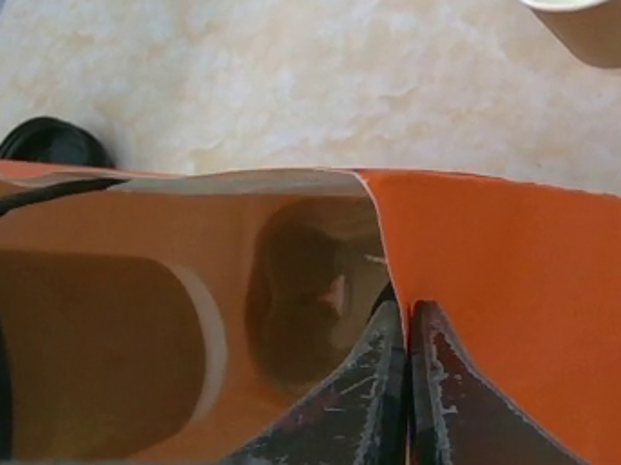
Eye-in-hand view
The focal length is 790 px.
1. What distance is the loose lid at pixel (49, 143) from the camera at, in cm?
60.9 cm
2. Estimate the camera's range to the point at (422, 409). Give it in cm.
9.4 cm
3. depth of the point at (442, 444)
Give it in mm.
82 mm
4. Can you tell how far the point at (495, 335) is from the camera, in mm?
173 mm
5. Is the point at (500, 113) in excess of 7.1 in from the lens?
yes
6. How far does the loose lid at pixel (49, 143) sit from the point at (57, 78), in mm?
101 mm
